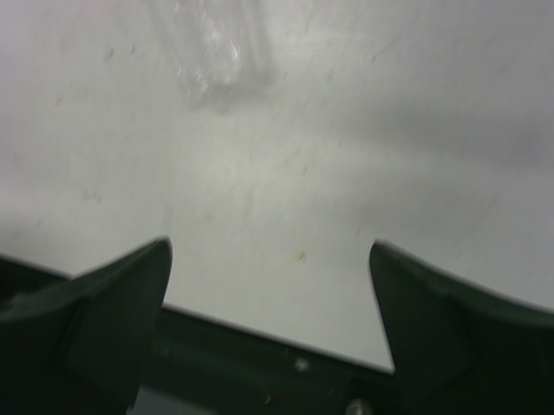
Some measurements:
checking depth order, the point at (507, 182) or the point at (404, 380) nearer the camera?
the point at (404, 380)
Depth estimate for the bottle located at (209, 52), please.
29.3 cm
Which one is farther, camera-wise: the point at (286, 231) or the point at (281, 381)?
the point at (281, 381)
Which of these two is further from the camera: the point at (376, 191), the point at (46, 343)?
the point at (376, 191)
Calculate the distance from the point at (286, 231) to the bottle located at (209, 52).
17.5 cm
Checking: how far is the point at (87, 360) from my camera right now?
8.6 cm
